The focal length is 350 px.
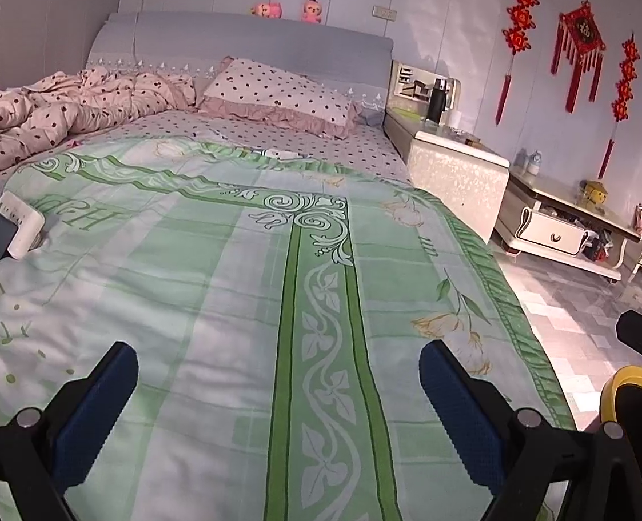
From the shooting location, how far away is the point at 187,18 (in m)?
1.782

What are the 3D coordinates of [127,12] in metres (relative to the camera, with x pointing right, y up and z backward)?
(-1.347, 1.794, -1.775)

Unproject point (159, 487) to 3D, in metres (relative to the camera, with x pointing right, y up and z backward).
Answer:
(-0.108, -0.164, -0.191)

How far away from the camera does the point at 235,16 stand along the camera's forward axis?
1819 mm

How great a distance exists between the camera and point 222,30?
5.836 feet

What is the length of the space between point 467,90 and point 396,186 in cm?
187.2

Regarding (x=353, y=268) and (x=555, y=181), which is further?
(x=555, y=181)

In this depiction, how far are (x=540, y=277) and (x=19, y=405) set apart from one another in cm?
231.9

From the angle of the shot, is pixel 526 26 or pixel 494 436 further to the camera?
pixel 526 26

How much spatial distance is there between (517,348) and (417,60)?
2.253 metres

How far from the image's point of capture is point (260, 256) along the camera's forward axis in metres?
0.504

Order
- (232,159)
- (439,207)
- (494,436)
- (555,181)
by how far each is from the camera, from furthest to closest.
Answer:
(555,181) → (232,159) → (439,207) → (494,436)

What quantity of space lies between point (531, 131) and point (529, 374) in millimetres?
2589

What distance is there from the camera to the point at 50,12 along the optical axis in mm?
1179

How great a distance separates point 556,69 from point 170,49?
9.174ft

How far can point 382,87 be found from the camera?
187.9cm

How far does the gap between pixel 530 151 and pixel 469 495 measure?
2802 mm

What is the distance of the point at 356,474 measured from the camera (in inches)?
9.45

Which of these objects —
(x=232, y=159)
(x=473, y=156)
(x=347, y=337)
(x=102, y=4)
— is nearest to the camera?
(x=347, y=337)

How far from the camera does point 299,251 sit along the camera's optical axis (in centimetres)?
53.5

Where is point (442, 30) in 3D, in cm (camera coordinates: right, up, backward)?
(89.0, 154.9, -193.7)

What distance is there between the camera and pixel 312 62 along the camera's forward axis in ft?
5.971

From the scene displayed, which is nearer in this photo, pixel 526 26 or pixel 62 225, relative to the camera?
pixel 62 225
